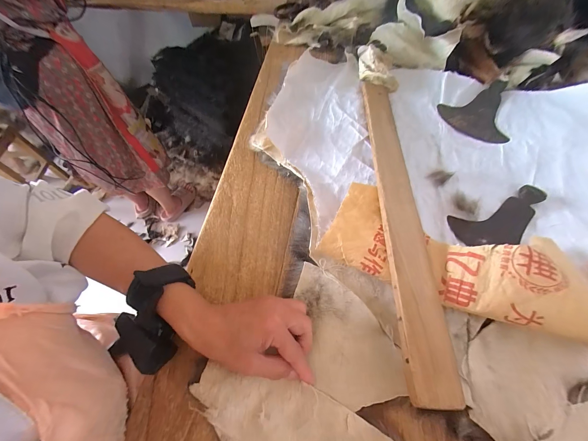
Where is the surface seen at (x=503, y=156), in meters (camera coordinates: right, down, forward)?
(0.343, -0.104, 0.413)

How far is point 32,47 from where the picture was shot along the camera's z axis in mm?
727

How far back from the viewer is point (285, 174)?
390 millimetres

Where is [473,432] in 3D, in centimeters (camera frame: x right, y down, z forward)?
(16.4, 19.4, 23.0)

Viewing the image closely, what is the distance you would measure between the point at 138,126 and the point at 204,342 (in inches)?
42.40

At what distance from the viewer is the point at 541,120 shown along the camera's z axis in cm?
46.3

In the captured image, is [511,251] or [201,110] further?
[201,110]

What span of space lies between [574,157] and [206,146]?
4.570 ft

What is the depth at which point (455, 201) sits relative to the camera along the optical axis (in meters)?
0.35

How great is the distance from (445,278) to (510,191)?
21.4cm

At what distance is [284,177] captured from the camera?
390 millimetres

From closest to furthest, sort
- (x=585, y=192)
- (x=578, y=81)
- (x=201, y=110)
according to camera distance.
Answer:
(x=585, y=192)
(x=578, y=81)
(x=201, y=110)

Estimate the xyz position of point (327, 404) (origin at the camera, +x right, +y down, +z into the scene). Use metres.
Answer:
(0.032, 0.174, 0.238)

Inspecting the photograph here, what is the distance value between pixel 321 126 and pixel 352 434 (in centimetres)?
41.0

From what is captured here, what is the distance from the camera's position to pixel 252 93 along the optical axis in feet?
1.63

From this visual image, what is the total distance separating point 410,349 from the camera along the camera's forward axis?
8.88 inches

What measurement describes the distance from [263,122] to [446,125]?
329 millimetres

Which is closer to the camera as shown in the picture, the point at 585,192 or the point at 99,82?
the point at 585,192

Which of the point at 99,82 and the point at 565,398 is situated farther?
the point at 99,82

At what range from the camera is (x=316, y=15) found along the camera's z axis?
0.59 meters

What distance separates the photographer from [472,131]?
1.469ft

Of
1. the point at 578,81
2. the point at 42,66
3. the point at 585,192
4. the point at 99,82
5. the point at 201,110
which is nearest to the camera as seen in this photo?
the point at 585,192

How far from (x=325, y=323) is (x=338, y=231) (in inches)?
4.11
